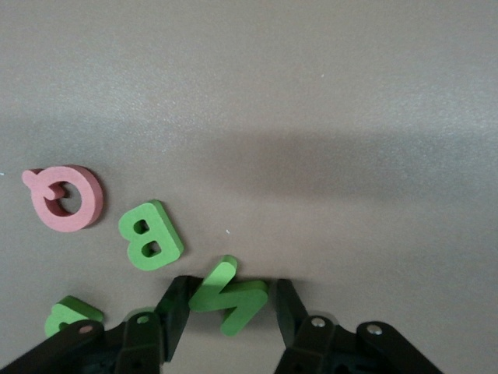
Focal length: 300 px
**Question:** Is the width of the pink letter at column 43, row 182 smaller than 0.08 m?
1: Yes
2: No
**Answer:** 1

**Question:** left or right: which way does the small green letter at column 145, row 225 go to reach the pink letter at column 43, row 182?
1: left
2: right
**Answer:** 1

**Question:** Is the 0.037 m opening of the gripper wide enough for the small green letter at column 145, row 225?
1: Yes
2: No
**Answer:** 1

